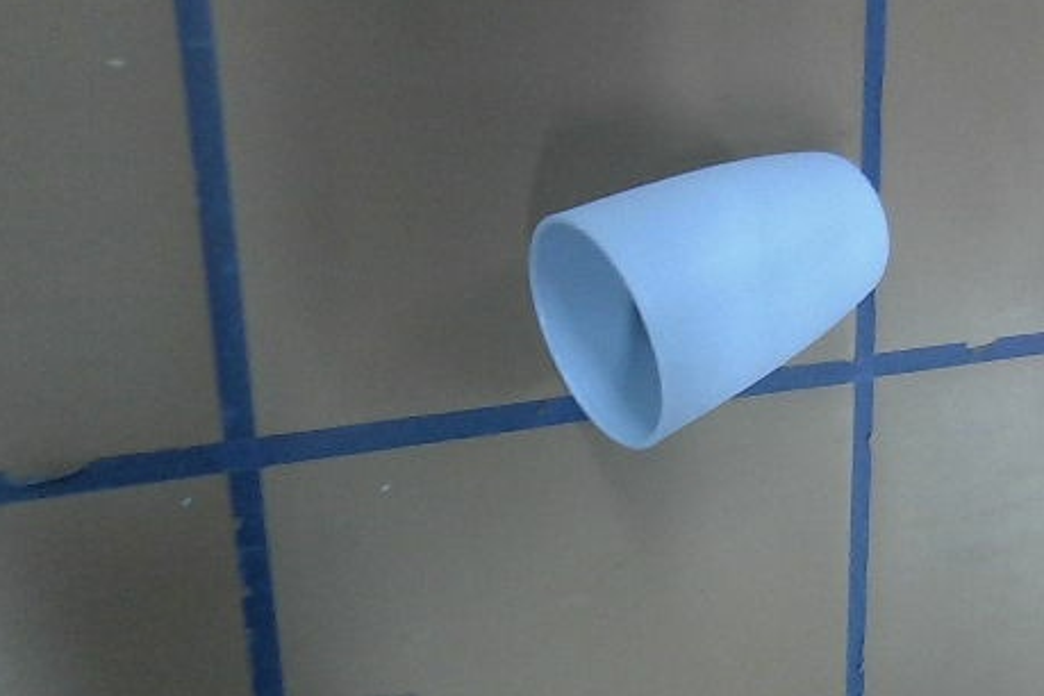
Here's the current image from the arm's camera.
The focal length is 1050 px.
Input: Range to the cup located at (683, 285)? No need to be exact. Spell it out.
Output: thirty centimetres
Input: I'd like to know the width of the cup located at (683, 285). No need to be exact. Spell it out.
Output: seven centimetres
